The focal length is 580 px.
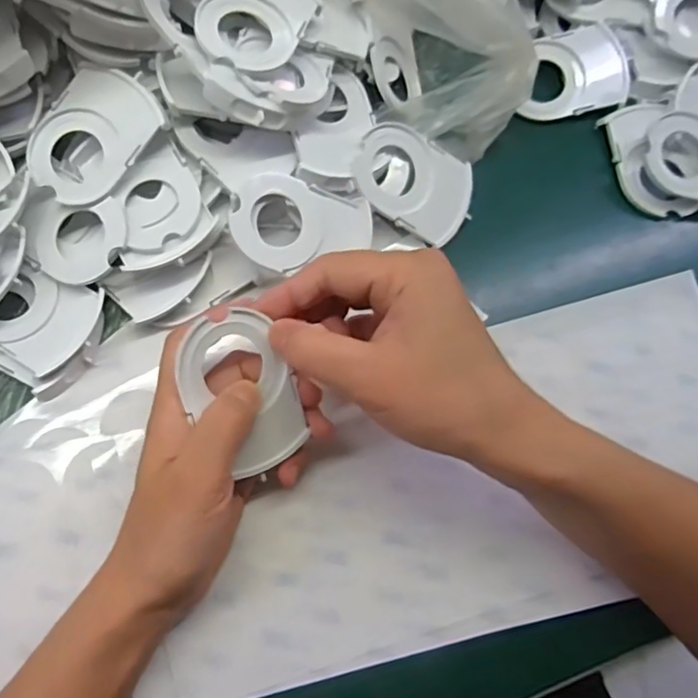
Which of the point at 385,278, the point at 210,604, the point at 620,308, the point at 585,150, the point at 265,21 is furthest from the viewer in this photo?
the point at 585,150

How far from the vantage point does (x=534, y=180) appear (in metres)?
0.396

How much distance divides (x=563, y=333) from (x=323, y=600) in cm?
20.3

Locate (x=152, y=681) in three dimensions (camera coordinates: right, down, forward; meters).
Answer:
(-0.093, 0.158, 0.260)

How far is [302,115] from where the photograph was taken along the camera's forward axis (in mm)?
322

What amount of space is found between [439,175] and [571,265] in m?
0.096

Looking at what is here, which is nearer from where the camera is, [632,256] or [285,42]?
[285,42]

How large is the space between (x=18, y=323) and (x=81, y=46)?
152 mm

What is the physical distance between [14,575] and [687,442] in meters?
0.362

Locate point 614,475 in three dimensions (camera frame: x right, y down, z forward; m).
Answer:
(0.098, 0.049, 0.252)

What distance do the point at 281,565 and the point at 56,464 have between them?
12.8 cm

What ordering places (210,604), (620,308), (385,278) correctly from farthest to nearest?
(620,308), (210,604), (385,278)

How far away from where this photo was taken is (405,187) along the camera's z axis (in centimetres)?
35.6

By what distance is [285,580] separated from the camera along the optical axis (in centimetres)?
29.1

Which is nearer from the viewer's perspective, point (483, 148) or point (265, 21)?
point (265, 21)

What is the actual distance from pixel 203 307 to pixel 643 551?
234mm

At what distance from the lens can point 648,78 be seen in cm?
42.4

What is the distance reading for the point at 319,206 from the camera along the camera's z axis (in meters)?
0.331

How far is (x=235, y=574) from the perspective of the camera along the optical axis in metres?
0.288

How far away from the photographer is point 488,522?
1.049ft

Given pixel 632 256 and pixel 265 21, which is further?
pixel 632 256

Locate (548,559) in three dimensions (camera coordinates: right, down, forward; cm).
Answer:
(9.5, 10.6, 31.9)

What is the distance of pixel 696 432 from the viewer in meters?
0.367
